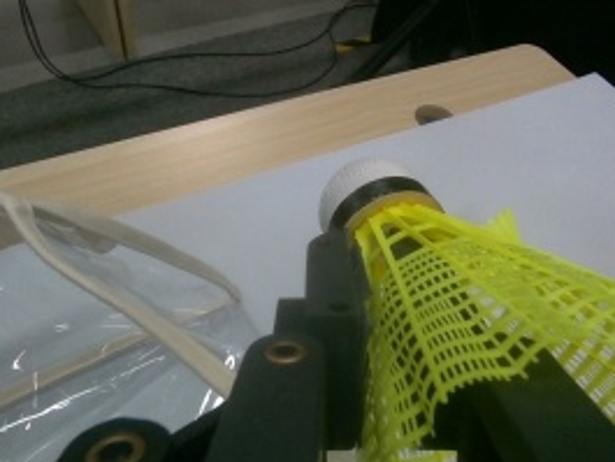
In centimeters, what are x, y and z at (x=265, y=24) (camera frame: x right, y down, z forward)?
(-15.0, -74.3, 182.8)

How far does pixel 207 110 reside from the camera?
1.514 meters

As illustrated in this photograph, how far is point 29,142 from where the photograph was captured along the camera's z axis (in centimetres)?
133.4

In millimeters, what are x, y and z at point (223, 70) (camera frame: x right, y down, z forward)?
(-269, -515, 1639)

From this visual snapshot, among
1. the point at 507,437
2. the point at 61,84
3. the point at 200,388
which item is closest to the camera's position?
the point at 507,437

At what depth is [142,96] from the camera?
59.25 inches

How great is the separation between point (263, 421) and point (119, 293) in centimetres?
11.5

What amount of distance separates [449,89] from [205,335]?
431mm

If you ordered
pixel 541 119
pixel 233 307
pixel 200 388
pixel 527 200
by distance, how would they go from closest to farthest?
pixel 200 388 < pixel 233 307 < pixel 527 200 < pixel 541 119

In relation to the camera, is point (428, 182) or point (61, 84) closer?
point (428, 182)

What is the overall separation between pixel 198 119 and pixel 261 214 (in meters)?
1.136

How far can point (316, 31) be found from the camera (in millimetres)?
1851

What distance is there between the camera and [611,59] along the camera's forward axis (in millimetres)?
1149

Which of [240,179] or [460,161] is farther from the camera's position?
[460,161]

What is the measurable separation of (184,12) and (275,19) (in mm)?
320

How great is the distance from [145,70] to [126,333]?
4.604ft

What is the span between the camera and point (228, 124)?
0.519 m

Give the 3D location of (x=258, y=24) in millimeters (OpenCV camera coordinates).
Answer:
(-174, -740, 1821)

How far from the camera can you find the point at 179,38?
66.87 inches

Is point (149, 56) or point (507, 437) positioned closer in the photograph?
point (507, 437)

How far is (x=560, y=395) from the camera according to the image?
0.062m

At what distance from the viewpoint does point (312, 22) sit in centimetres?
188.0

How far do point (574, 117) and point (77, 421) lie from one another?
22.93 inches
